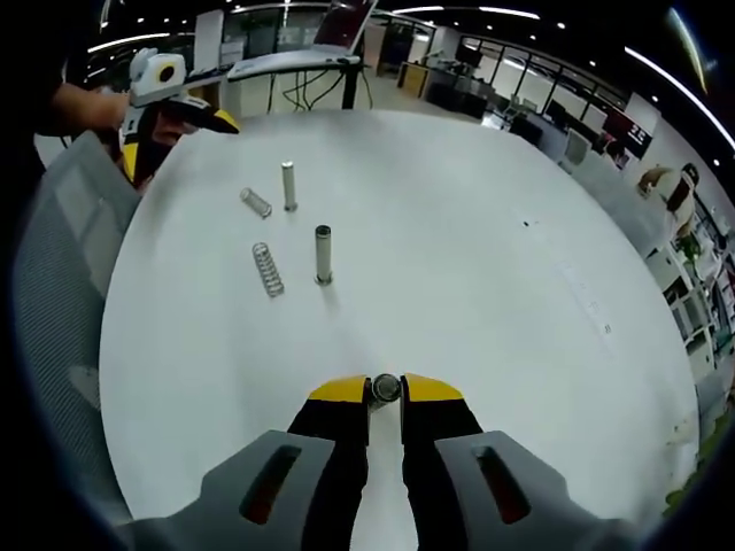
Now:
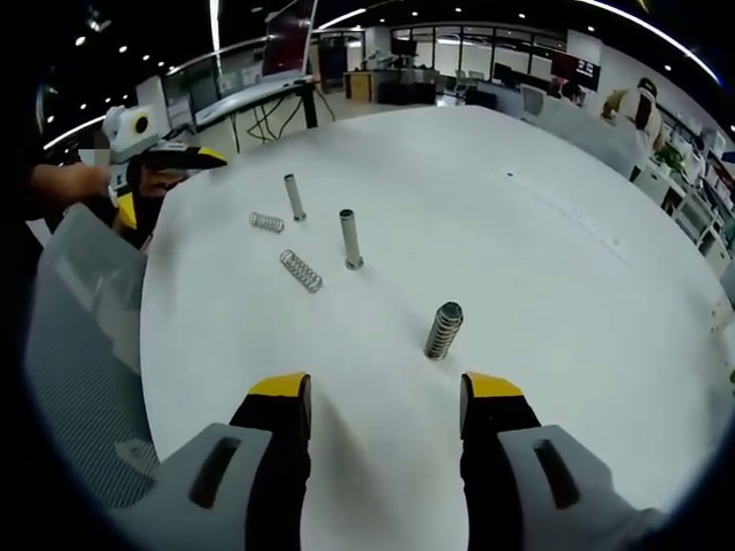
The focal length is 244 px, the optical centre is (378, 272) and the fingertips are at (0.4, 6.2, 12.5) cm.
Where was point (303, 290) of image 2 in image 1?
[263, 291]
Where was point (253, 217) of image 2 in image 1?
[245, 193]
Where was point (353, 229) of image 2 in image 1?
[327, 246]
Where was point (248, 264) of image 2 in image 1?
[223, 244]
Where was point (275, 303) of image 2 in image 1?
[233, 295]
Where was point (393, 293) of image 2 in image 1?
[349, 324]
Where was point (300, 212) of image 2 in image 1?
[292, 203]
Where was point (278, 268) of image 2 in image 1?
[249, 258]
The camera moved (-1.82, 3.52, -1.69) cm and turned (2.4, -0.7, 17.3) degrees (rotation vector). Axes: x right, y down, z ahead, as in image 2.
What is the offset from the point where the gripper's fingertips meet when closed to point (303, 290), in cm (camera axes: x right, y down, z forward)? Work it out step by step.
Same point in image 1: (263, 291)
Lens distortion: small
Without the rotation = (263, 291) rotated by (-2.4, 0.7, -17.3) degrees = (278, 334)
Parallax in y = 334 - 290 = 44 px
Pixels from centre = 334 - 272 = 62 px
Depth = (focal length · move down - pixels from centre · move ahead) / parallax = (244 · 3.52 - 62 · (-1.69)) / 44 = (858.88 - (-104.78)) / 44 = 963.66 / 44 = 21.9 cm
Right of the camera ≈ -6.9 cm
Down from the camera ≈ 1.7 cm
Offset = (right, down, depth) - fingertips = (-6.9, 1.7, 21.9) - (0.4, 6.2, 12.5) = (-7.3, -4.5, 9.4) cm
Would closing now pinch that exact spot? no
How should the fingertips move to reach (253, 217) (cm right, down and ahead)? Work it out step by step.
Same point in image 1: (245, 193)
Lens distortion: large, but it mostly cancels out here
Without the rotation = (245, 193) rotated by (-2.4, 0.7, -17.3) degrees = (234, 246)
Parallax in y = 246 - 217 = 29 px
Pixels from centre = 246 - 272 = -26 px
Depth = (focal length · move down - pixels from centre · move ahead) / parallax = (244 · 3.52 - (-26) · (-1.69)) / 29 = (858.88 - 43.94) / 29 = 814.94 / 29 = 28.1 cm
Right of the camera ≈ -16.1 cm
Down from the camera ≈ -7.1 cm
Offset = (right, down, depth) - fingertips = (-16.1, -7.1, 28.1) - (0.4, 6.2, 12.5) = (-16.5, -13.3, 15.6) cm
Would closing now pinch that exact spot? no
